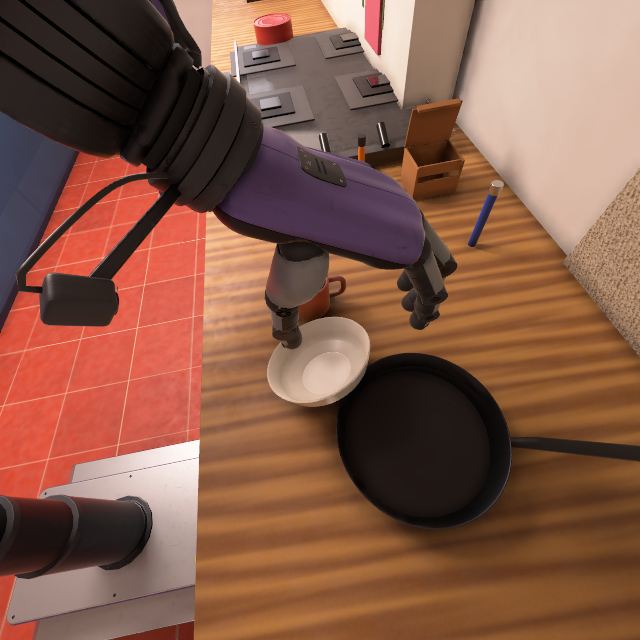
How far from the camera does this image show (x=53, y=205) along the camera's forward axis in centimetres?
255.5

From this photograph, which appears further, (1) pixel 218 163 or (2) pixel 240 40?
(2) pixel 240 40

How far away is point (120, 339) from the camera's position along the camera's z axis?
1.814 m

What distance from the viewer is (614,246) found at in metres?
0.572

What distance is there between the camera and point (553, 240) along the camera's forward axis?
0.729 meters

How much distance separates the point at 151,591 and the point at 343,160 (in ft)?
4.267

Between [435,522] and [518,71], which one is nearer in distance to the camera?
[435,522]

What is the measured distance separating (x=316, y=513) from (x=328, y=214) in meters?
0.451

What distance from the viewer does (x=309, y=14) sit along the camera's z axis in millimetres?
1745

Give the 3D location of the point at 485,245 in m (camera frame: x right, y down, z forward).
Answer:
(0.387, -0.174, 0.739)

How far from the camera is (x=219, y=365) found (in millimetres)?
633

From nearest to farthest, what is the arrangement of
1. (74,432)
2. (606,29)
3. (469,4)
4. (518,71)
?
(606,29)
(518,71)
(469,4)
(74,432)

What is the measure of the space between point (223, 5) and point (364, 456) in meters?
2.734

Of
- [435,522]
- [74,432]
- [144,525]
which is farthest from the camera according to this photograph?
[74,432]

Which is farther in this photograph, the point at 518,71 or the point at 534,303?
the point at 518,71

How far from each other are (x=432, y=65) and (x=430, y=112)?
0.322m

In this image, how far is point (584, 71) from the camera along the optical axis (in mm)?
584

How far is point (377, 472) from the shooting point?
1.643ft

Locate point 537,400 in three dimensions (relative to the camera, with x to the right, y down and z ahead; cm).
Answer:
(37.3, 13.8, 54.2)

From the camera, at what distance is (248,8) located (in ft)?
6.255

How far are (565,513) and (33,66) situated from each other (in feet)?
2.284

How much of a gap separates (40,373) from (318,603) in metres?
2.023

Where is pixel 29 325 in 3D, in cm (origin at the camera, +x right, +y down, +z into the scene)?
(-177.5, 3.4, 193.1)
